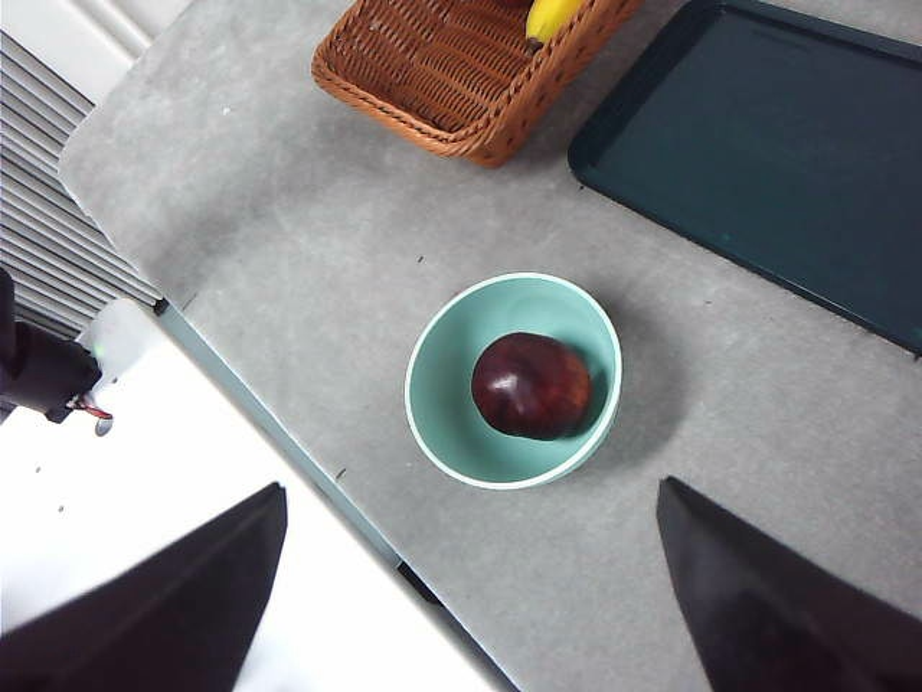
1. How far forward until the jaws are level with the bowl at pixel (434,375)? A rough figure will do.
0.23 meters
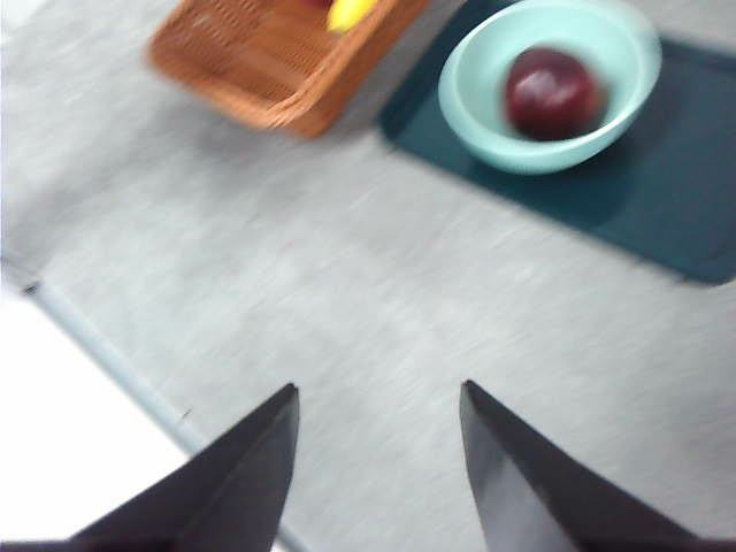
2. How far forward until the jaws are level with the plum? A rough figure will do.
0.23 meters
